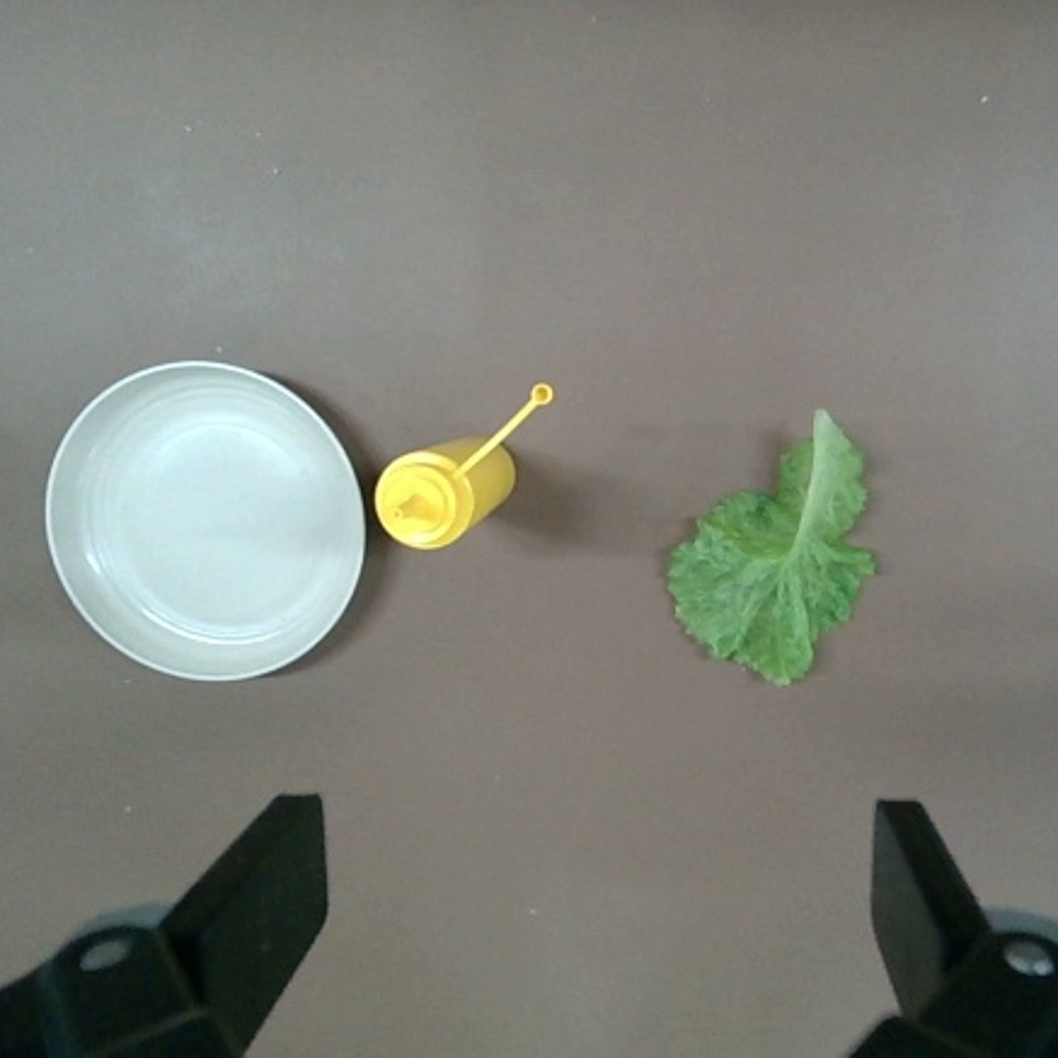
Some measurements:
If the green lettuce leaf and the yellow squeeze bottle seen at (x=446, y=492) were packed into a tray keeping their left-to-right order from the photo, which end would the green lettuce leaf go in, left or right?
Right.
Scanning the image from left to right, is the green lettuce leaf passed before the yellow squeeze bottle seen at (x=446, y=492)?
No.
